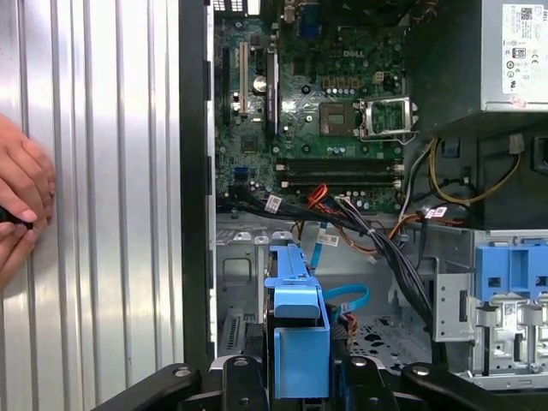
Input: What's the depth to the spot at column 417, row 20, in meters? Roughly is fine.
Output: I'd say 0.41 metres.
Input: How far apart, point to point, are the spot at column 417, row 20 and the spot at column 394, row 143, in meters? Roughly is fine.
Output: Roughly 0.15 metres in a straight line.
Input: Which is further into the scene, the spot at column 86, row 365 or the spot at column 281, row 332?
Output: The spot at column 86, row 365 sits farther back.
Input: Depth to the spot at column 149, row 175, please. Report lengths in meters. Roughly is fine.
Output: The spot at column 149, row 175 sits about 0.44 metres away.
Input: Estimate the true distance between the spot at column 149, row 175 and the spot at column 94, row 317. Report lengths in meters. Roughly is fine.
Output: Around 0.20 metres.
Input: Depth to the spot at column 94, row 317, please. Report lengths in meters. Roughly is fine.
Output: Somewhere near 0.44 metres.
